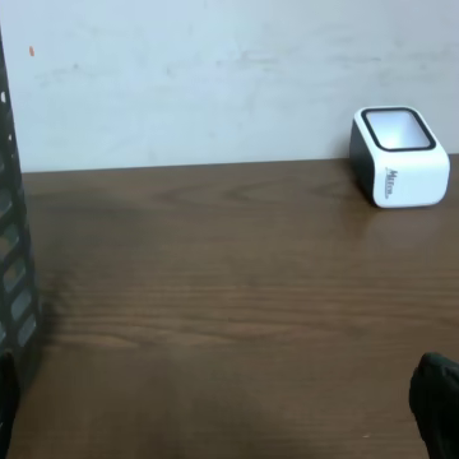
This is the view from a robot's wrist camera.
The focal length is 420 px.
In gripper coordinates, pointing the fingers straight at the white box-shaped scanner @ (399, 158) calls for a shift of 0.21 m to the right and 0.06 m down.
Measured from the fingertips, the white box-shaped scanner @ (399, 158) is 0.43 m away.
